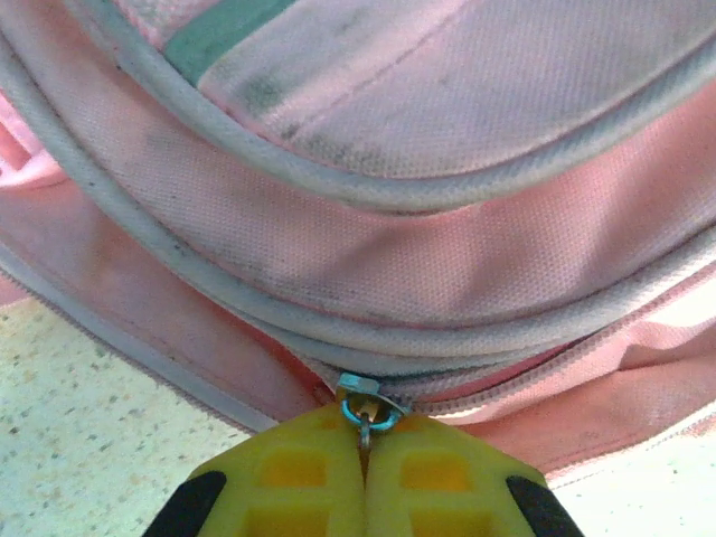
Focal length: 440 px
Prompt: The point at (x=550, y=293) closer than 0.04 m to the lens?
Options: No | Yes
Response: No

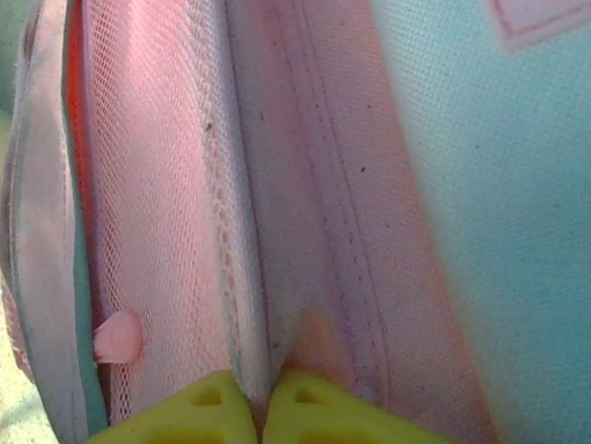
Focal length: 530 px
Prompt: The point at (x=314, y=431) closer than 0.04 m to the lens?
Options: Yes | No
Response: No

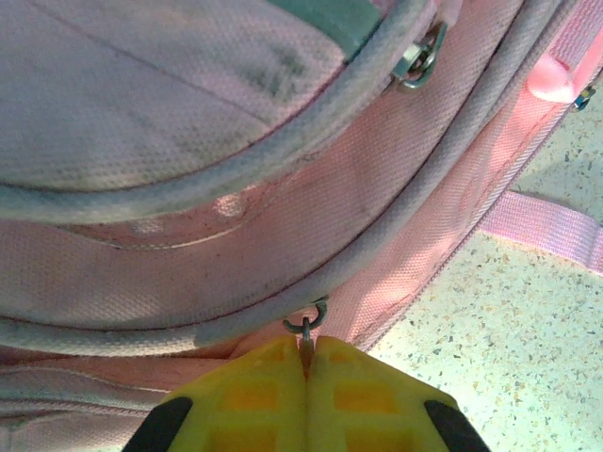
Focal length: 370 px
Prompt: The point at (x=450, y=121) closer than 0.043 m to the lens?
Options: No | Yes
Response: No

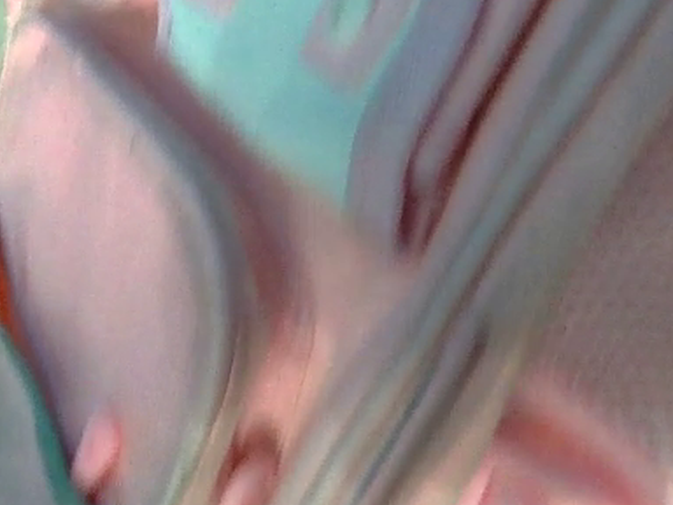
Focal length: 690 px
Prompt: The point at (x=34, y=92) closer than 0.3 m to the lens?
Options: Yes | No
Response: Yes

